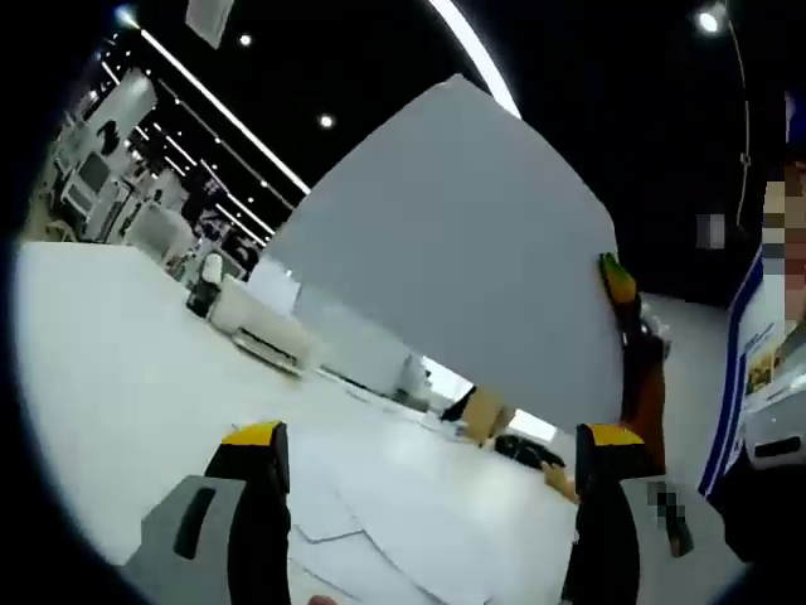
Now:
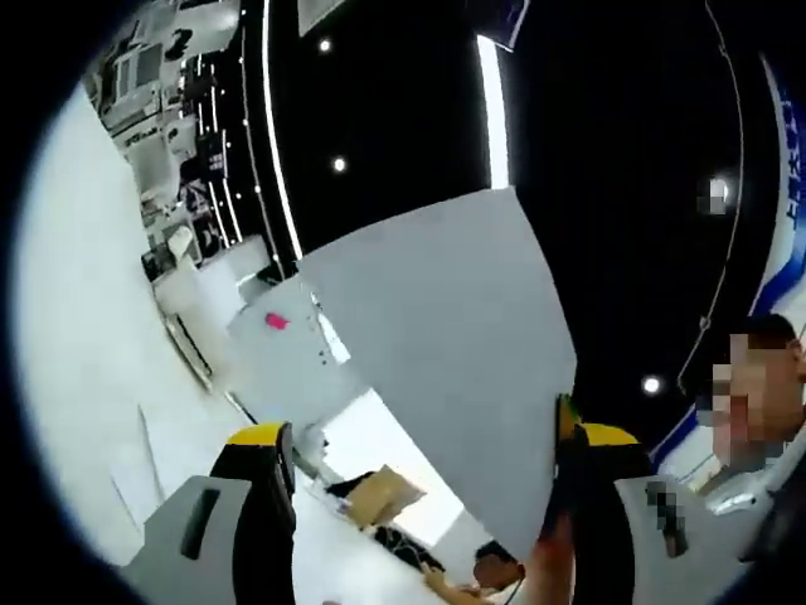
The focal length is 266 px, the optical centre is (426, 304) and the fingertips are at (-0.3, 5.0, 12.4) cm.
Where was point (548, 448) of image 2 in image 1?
[603, 313]
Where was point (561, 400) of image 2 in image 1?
[603, 262]
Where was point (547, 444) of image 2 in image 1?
[600, 310]
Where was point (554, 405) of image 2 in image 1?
[597, 268]
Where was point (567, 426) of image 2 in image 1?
[619, 288]
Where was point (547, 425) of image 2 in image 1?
[594, 291]
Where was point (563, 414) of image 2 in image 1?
[611, 276]
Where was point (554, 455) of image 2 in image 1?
[615, 318]
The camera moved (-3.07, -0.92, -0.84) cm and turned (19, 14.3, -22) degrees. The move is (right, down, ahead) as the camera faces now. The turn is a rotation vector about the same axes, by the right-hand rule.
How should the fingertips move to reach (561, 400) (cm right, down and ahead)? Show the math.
Same point in image 1: (603, 262)
Lens distortion: too large to triangulate
Depth ≈ 21.3 cm
Right of the camera ≈ 12.5 cm
Down from the camera ≈ 8.9 cm
From the fingertips = (right, down, depth) - fingertips = (12.5, 8.9, 21.3) - (-0.3, 5.0, 12.4) = (12.8, 3.9, 8.9) cm
Is that point where the fingertips would close? no
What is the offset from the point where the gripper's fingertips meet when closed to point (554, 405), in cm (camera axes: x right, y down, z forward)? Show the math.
Same point in image 1: (597, 268)
Lens distortion: too large to triangulate
Depth ≈ 20.8 cm
Right of the camera ≈ 11.6 cm
Down from the camera ≈ 9.1 cm
From the fingertips = (right, down, depth) - fingertips = (11.6, 9.1, 20.8) - (-0.3, 5.0, 12.4) = (11.9, 4.1, 8.4) cm
Is that point where the fingertips would close? no
